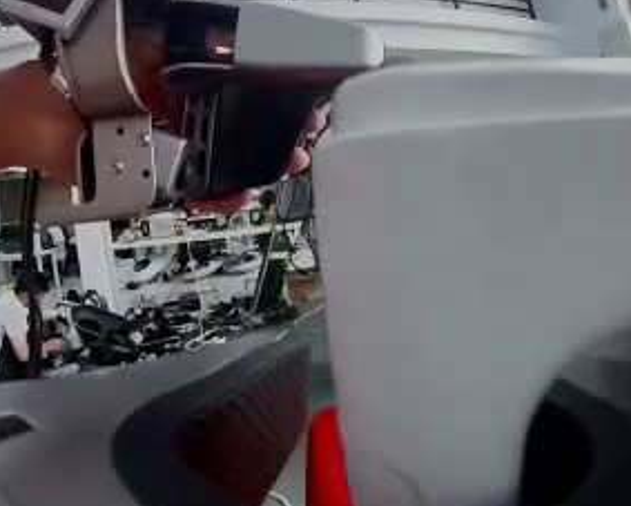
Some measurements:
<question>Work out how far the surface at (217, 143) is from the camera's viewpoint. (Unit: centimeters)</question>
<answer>15.9</answer>
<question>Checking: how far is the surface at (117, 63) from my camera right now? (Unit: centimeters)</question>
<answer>10.4</answer>
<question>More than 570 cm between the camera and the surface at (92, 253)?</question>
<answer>no</answer>
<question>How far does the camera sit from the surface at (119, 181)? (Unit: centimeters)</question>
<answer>12.8</answer>
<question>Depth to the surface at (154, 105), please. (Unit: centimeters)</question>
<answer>13.3</answer>
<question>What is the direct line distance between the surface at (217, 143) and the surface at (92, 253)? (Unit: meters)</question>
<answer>3.538</answer>
